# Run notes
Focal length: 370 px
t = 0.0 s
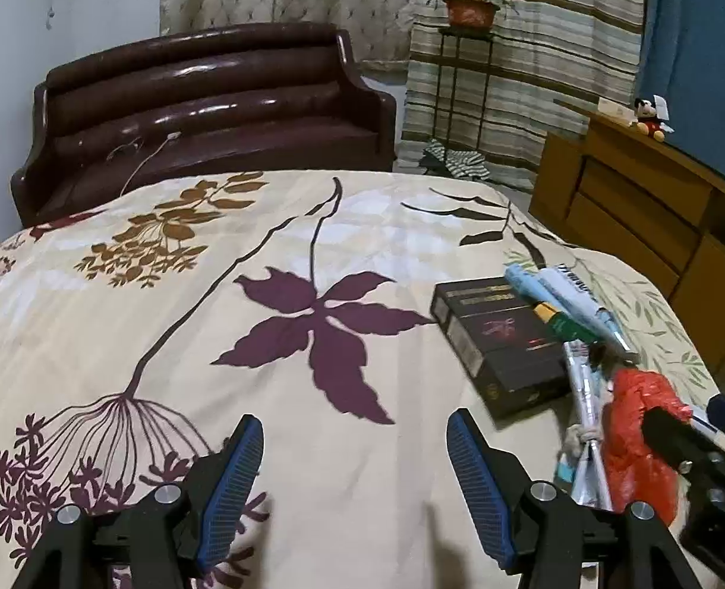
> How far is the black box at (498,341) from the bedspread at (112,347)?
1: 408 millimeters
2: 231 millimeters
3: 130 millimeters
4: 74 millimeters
2
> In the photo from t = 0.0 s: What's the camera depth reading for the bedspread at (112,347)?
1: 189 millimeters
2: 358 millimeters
1
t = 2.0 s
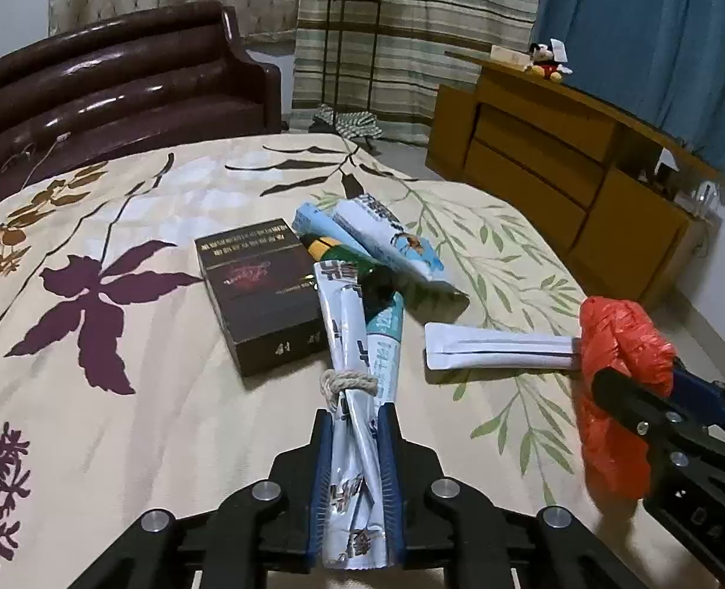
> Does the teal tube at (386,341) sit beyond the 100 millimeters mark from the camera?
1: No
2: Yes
2
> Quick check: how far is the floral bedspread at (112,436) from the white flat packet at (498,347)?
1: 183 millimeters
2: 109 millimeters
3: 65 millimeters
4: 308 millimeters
1
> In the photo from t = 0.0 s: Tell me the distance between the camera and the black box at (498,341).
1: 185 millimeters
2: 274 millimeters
1
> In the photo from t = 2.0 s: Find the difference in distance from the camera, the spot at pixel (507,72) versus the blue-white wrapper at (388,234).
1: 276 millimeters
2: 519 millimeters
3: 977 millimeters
3
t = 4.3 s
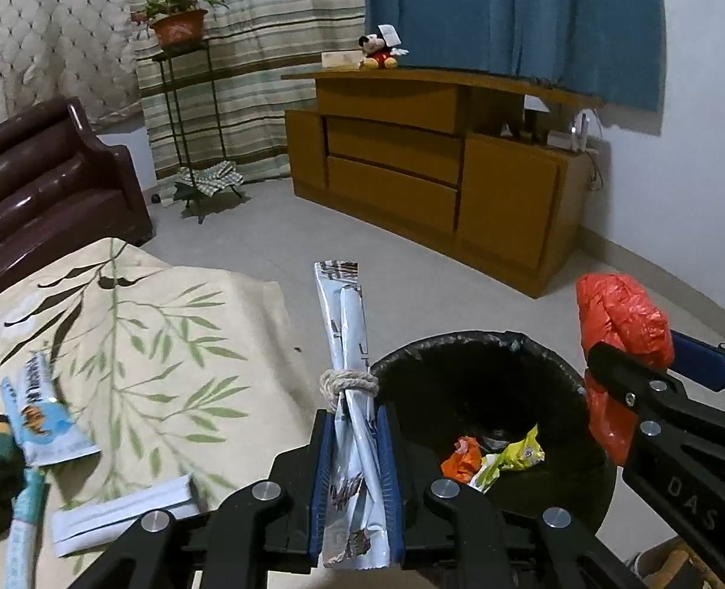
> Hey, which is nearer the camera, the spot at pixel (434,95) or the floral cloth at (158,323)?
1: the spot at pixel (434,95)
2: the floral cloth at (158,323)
2
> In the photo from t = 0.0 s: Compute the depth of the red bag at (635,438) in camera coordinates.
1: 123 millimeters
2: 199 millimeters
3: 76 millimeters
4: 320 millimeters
1
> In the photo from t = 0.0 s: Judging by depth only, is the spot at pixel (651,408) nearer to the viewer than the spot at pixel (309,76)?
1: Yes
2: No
1
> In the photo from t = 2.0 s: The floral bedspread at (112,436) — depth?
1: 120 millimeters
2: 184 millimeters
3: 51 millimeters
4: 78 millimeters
1
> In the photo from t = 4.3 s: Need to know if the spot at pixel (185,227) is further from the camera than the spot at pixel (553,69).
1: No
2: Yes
2
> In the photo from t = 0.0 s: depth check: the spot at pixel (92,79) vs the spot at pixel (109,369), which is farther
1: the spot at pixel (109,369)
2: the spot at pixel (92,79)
2
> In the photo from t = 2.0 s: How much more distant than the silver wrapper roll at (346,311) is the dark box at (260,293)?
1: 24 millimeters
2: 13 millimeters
1
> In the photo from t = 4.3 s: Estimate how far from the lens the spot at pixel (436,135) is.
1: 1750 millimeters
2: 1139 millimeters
2
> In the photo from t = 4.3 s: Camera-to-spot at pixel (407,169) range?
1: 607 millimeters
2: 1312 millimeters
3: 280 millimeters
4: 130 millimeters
2
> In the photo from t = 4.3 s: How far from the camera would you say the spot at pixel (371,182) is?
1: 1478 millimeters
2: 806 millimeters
1
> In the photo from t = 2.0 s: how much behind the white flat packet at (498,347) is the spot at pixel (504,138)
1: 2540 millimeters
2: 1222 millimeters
2
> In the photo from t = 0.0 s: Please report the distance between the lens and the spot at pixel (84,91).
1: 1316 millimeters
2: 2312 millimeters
1
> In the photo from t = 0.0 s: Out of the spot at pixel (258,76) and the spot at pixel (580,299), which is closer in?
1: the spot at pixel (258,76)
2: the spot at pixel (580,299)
2
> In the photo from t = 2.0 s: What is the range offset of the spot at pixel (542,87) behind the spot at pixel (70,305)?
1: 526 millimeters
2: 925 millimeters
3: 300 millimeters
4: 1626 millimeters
2
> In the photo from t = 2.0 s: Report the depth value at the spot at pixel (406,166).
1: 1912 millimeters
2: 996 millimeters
1
